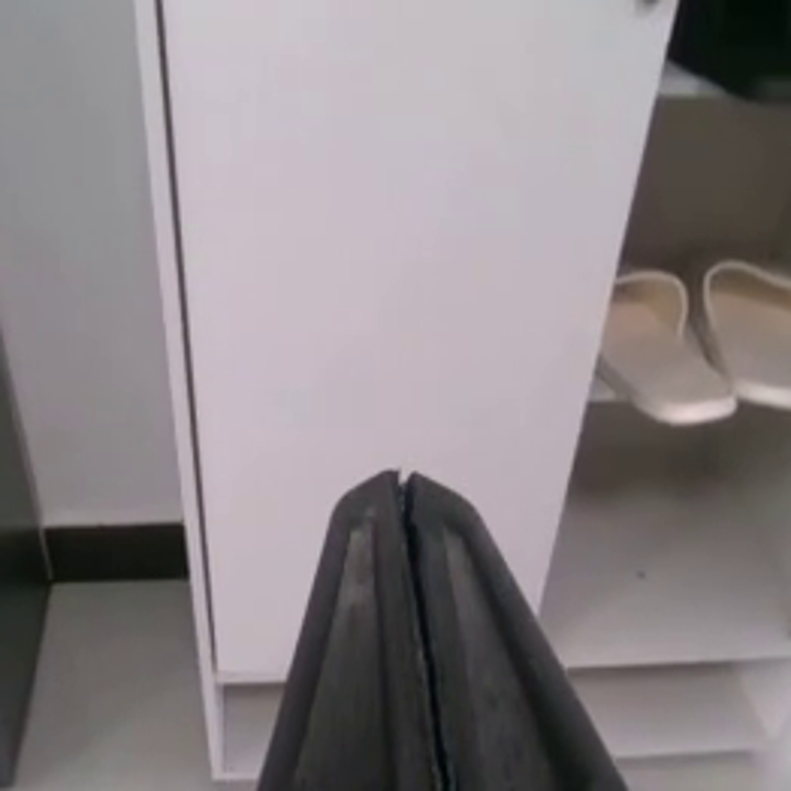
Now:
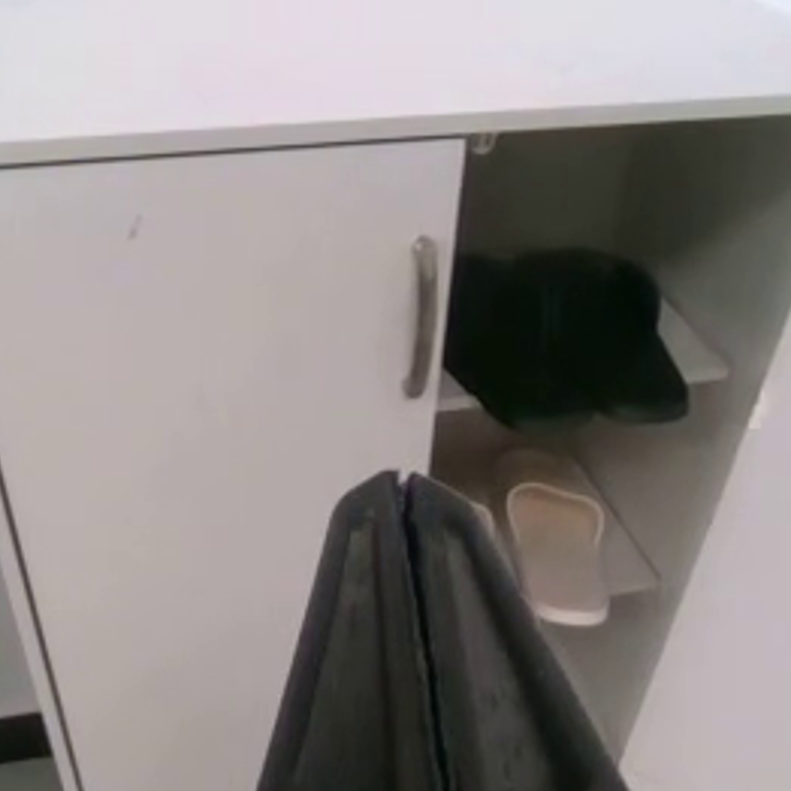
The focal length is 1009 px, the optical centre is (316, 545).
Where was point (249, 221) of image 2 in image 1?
out of view
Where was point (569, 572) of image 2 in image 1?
[772, 357]
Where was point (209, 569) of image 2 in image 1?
[383, 226]
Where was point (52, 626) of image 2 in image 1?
[202, 279]
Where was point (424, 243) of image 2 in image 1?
out of view
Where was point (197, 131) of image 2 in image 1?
out of view
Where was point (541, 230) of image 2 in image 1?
out of view
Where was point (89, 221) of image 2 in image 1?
out of view
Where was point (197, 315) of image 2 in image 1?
out of view
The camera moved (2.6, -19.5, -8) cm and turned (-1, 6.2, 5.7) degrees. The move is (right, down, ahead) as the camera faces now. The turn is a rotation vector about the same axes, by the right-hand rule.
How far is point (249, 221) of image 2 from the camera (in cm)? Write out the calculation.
Match in image 1: out of view, so can't triangulate
Depth ≈ 47.4 cm
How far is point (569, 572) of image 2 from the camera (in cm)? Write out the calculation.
Match in image 1: (772, 357)
Lens distortion: small
With the camera's turn undone = (772, 357) rotated by (1, -6.2, -5.7) degrees = (627, 309)
Disparity in y = 309 - 572 = -263 px
Pixels from centre = 309 - 545 = -236 px
Depth = (focal length × move down - pixels from centre × move ahead) / disparity = (1009 × (-19.5) - (-236) × (-8)) / (-263) = (-19675.5 - 1888) / (-263) = -21563.5 / (-263) = 82.0 cm
